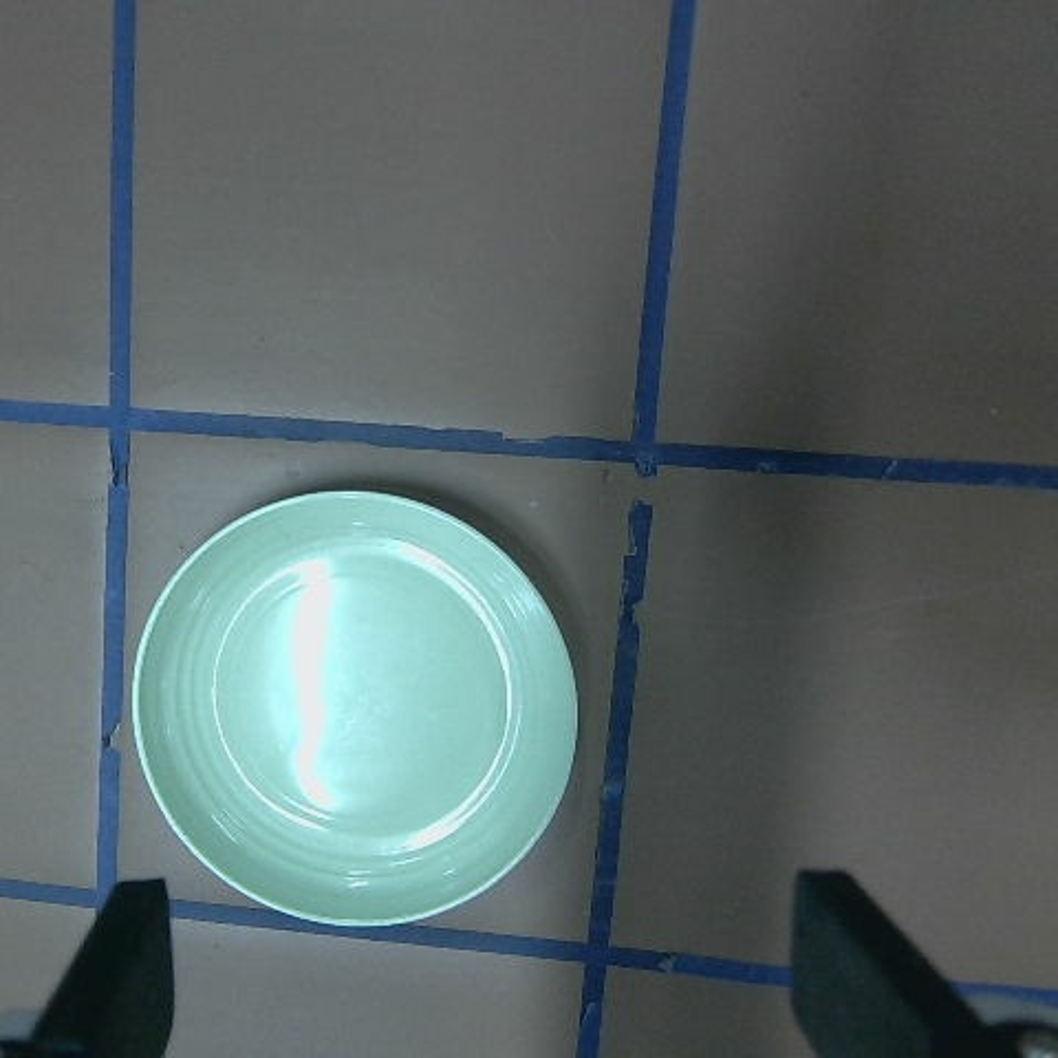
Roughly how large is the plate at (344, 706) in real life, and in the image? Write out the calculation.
True size ~ 20.5 cm
Edges: (133, 708), (576, 708)
Size in the image = 576 - 133 = 443 px
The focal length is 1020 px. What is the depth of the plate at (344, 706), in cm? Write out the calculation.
Depth = focal length * true size / size in the image = 1020 * 20.5 / 443 = 47.2 cm
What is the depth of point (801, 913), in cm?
14.6
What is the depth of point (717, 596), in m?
0.463
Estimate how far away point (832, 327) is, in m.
0.442
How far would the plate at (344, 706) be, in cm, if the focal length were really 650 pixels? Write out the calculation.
Depth = focal length * true size / size in the image = 650 * 20.5 / 443 = 30.1 cm
